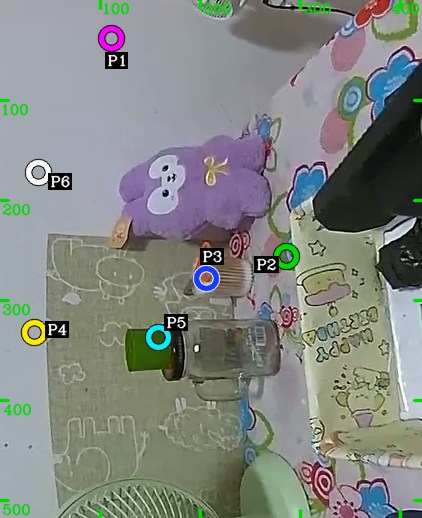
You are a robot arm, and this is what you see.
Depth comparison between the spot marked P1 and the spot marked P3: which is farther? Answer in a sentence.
Comparing how far the spot marked P1 and the spot marked P3 are from the camera, the farther is the spot marked P1.
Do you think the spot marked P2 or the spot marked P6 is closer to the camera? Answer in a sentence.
Between the spot marked P2 and the spot marked P6, the one closer to the camera is the spot marked P2.
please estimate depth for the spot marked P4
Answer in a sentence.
The photo places the spot marked P4 at a depth of 60.5 centimeters.
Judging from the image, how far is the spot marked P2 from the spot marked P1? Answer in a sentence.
The actual distance between the spot marked P2 and the spot marked P1 is close to 53.9 centimeters.
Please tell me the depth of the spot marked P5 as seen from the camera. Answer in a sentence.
The range from the camera to the spot marked P5 is 53.0 centimeters.
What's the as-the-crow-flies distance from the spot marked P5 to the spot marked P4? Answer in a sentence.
The distance separating the spot marked P5 and the spot marked P4 is roughly 20.1 centimeters.
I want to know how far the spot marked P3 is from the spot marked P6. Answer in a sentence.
The spot marked P6 lies at a distance from the spot marked P3 of about 31.0 centimeters.
